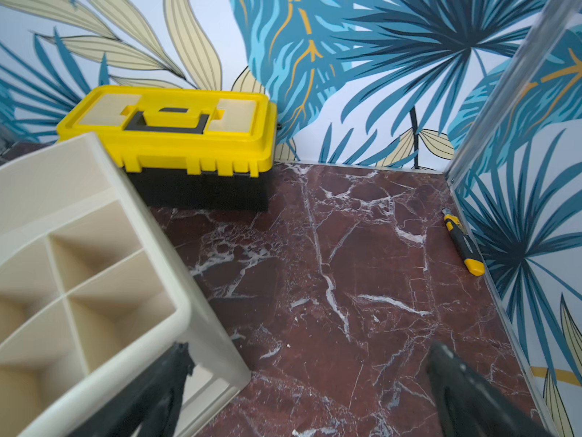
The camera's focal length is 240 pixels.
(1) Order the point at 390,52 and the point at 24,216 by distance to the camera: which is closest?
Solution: the point at 24,216
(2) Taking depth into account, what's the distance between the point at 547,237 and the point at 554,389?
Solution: 228mm
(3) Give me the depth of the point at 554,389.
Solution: 371mm
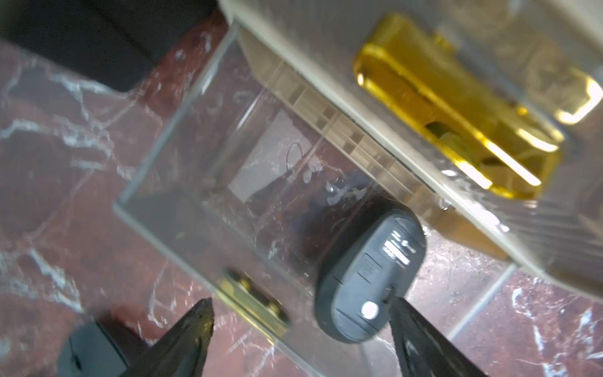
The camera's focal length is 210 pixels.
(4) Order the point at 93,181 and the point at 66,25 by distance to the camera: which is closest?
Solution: the point at 66,25
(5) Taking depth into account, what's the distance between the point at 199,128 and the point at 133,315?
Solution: 165mm
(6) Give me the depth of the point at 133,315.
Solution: 186mm
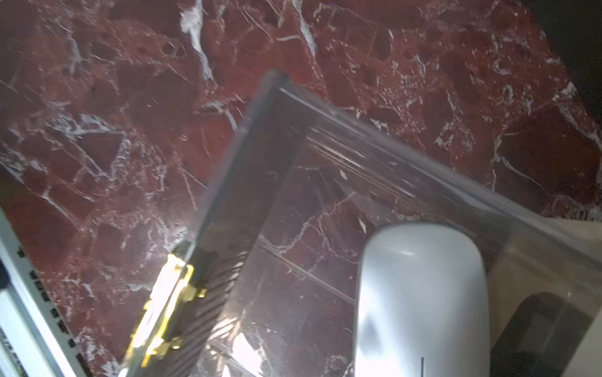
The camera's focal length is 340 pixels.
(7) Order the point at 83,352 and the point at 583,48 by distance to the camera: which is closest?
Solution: the point at 583,48
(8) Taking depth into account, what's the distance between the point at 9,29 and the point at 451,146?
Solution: 444mm
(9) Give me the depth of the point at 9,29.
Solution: 378mm
